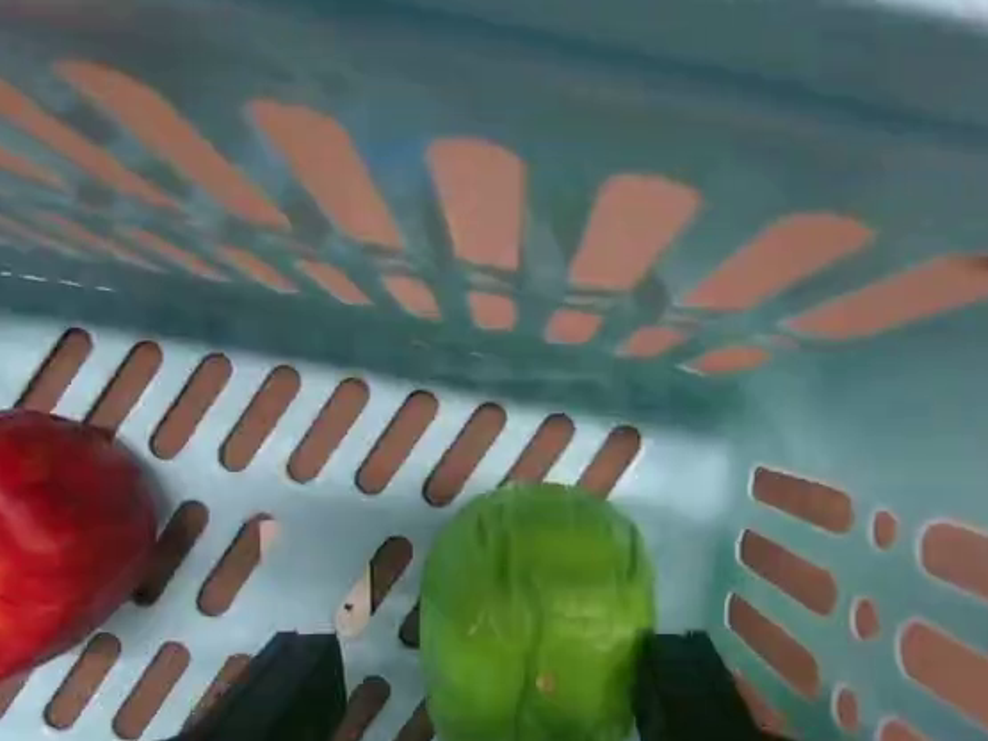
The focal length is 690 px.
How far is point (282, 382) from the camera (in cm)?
21.6
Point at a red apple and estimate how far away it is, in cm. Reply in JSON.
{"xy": [43, 533], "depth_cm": 16.1}
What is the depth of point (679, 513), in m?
0.22
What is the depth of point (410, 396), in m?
0.22
